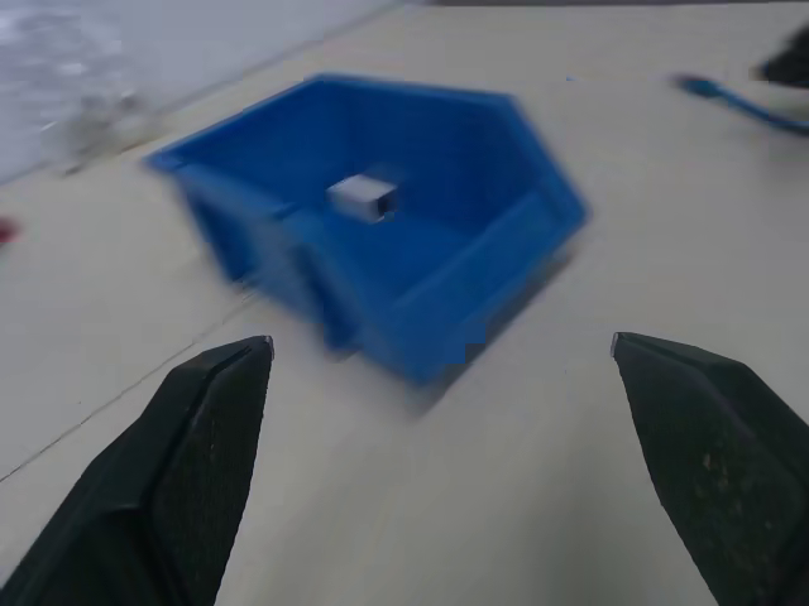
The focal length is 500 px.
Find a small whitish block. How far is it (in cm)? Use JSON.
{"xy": [363, 197], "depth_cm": 30.1}
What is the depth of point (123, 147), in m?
0.52
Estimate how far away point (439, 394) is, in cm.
20.4
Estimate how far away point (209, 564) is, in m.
0.07
